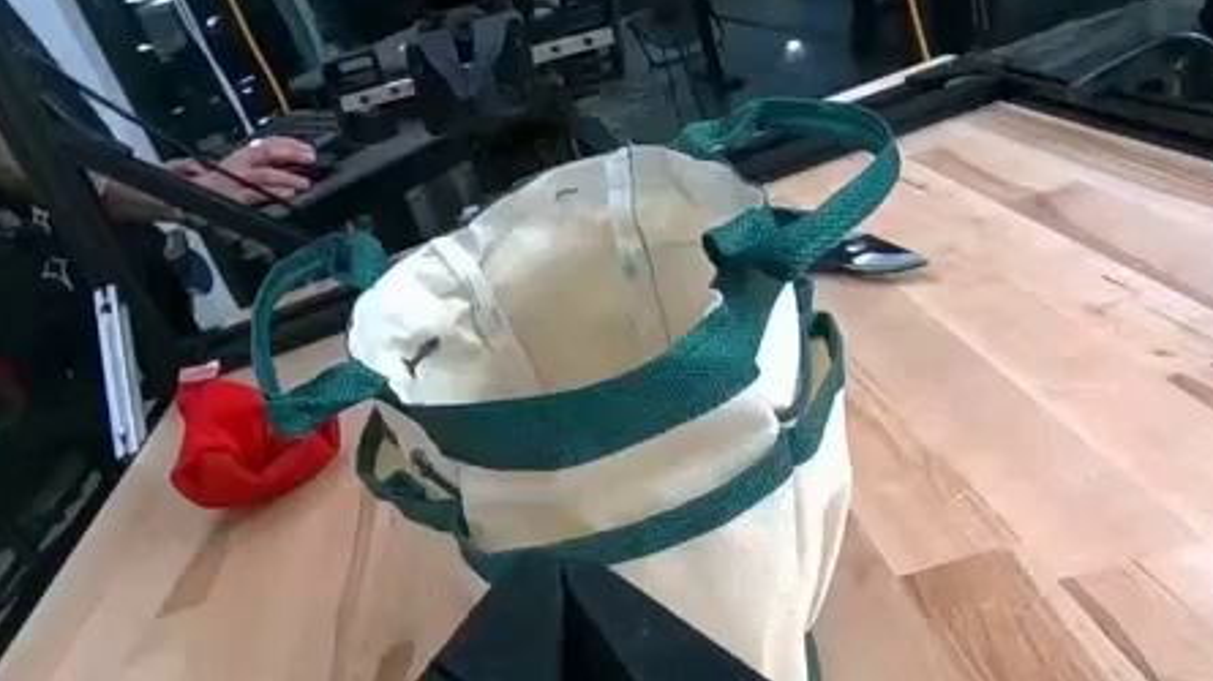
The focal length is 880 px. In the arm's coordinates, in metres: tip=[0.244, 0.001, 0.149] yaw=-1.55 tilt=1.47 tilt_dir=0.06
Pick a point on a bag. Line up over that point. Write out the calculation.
Bag: at (598, 352)
Where the gripper would land: below the picture
Offset right in the picture: about 0.008 m
Offset up in the picture: about 0.272 m
Picture right, in the arm's axes = (cos(yaw), sin(yaw)) = (cos(-1.55), sin(-1.55)) = (0.021, -1.000)
Picture up, in the arm's axes = (-sin(yaw), cos(yaw)) = (1.000, 0.021)
Move = offset right * picture right + offset up * picture up = 0.008 * (0.021, -1.000) + 0.272 * (1.000, 0.021) = (0.272, -0.002) m
Target = tip + move = (0.244, 0.001) + (0.272, -0.002) = (0.516, -0.001) m
Length of the move = sqrt(0.272^2 + (-0.002)^2) = 0.272 m
Lined up to begin with (within 0.02 m)? 0.272 >= 0.02, so no
